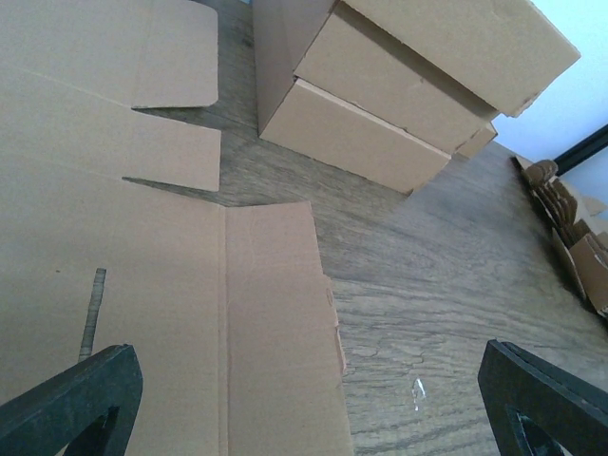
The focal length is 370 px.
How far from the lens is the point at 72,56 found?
24.9 cm

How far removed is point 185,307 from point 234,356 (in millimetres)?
37

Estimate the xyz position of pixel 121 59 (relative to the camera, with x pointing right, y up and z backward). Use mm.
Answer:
(-138, 127, -272)

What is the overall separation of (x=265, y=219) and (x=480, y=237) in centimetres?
30.6

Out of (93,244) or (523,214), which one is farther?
(523,214)

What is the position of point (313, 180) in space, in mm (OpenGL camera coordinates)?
(5, 45, -327)

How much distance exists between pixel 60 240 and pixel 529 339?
1.366 ft

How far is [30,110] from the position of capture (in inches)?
8.33

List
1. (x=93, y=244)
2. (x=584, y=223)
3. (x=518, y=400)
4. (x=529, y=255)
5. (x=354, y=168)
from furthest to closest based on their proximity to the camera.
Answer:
(x=584, y=223)
(x=529, y=255)
(x=354, y=168)
(x=93, y=244)
(x=518, y=400)

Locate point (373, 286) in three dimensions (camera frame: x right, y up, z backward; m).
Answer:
(0.052, -0.044, -0.295)

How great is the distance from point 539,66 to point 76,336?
336 mm

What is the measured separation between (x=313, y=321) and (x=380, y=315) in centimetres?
9.1

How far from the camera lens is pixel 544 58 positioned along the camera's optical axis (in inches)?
10.34

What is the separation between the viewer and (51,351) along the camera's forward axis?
15.8 centimetres

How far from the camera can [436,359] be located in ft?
0.945

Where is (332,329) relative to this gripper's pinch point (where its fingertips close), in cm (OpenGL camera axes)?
(1.3, -1.9, -10.9)

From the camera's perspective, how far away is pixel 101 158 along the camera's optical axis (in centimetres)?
22.1

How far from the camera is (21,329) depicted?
0.513 ft

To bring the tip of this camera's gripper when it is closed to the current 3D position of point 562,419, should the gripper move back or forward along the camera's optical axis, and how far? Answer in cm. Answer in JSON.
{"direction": "back", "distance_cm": 3.0}

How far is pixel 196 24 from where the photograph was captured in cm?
33.5

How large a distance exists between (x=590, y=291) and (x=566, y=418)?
0.528 metres

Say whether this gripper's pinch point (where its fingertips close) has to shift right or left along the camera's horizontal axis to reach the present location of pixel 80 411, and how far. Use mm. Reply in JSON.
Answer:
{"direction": "left", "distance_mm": 45}

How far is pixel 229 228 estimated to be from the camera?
24.2cm

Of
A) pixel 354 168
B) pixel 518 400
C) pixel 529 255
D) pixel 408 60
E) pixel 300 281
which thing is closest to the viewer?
pixel 518 400

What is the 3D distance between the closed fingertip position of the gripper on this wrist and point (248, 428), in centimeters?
10.5

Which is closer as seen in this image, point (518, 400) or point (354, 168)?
point (518, 400)

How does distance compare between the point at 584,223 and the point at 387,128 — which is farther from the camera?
the point at 584,223
